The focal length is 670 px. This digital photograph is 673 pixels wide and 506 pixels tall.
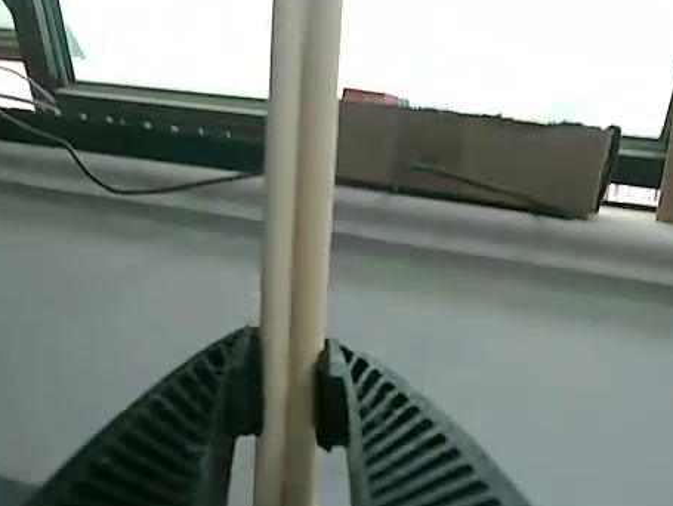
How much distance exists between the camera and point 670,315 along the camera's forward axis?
397mm

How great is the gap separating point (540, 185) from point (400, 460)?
309 millimetres

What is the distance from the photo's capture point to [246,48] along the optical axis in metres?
0.86

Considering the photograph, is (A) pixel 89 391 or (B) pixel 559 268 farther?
(A) pixel 89 391

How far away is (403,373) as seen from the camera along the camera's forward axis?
449 mm

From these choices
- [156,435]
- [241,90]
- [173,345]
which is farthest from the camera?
[241,90]

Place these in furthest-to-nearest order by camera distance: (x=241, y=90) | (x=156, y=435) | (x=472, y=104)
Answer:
1. (x=241, y=90)
2. (x=472, y=104)
3. (x=156, y=435)

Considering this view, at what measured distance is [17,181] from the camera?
0.48m

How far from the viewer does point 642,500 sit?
418 mm

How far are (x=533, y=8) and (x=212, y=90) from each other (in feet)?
1.40

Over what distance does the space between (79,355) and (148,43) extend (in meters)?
0.53

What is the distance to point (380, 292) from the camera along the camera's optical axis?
444mm

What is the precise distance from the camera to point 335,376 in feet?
0.39

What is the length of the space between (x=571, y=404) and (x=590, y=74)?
467 millimetres

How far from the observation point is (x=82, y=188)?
464 millimetres

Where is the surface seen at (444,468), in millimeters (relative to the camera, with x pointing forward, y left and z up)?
(94, -15, -30)

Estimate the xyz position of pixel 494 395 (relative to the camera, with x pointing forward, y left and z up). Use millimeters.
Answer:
(434, -101, -91)

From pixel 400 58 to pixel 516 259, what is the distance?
1.538 ft

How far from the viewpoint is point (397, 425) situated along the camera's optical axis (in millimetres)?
104

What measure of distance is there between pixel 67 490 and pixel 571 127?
33.8 centimetres

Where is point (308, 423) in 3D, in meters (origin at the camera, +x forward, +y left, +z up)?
(0.132, 0.005, -0.033)

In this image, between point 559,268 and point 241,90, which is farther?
point 241,90
